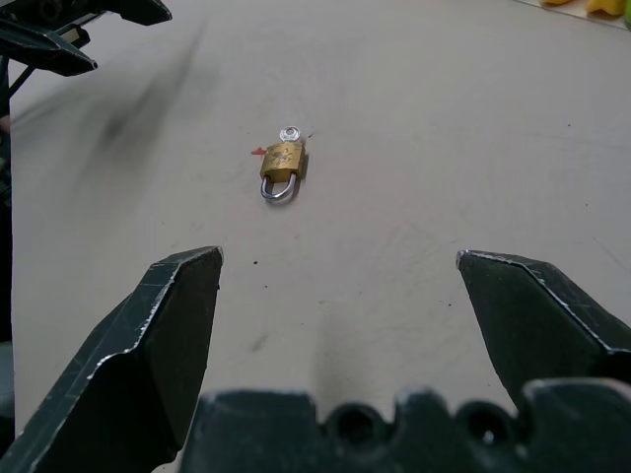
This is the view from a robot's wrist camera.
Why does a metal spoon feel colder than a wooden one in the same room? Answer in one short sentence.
Metal conducts heat away from your hand faster than wood does.
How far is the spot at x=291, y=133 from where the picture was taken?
24.3 centimeters.
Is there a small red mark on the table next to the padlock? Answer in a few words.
Yes, there is.
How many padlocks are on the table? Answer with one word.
One
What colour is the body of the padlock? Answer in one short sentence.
The padlock's body is a brassy gold colour.
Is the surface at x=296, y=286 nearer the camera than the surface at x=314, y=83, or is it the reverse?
The surface at x=296, y=286.
